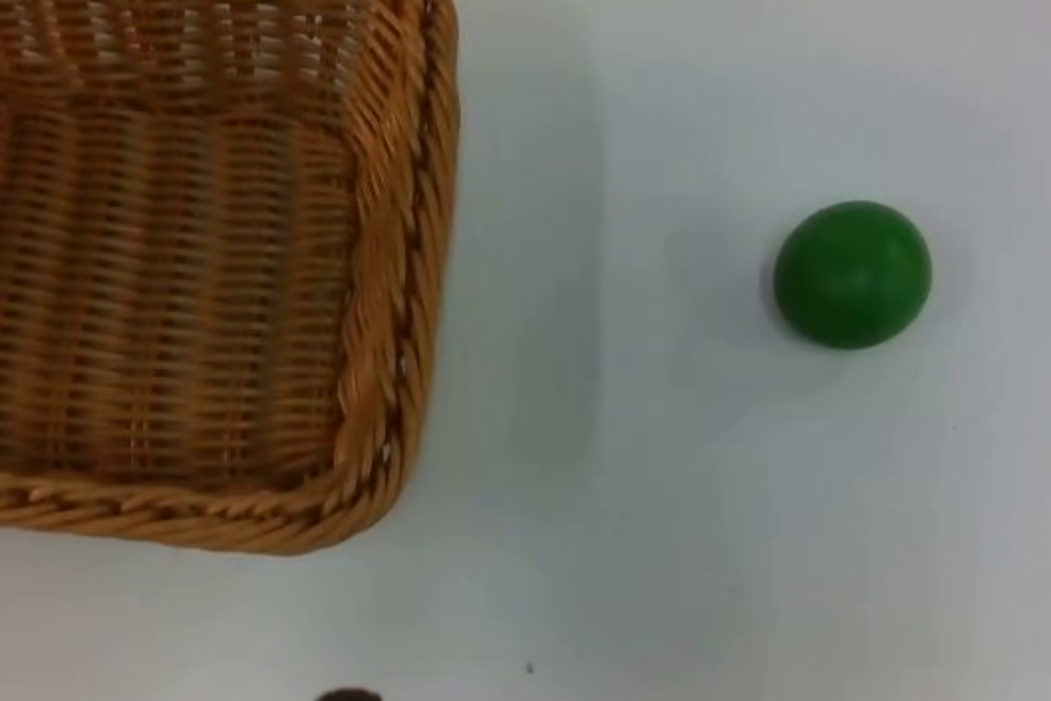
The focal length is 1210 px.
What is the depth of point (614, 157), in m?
0.402
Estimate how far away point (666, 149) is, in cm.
40.2
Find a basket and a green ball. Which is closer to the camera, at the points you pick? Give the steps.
Basket: at (148, 165), depth ≈ 39.2 cm
Green ball: at (853, 265), depth ≈ 34.3 cm
Depths: 34.3 < 39.2
Closer to the camera: green ball
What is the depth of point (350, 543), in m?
0.365
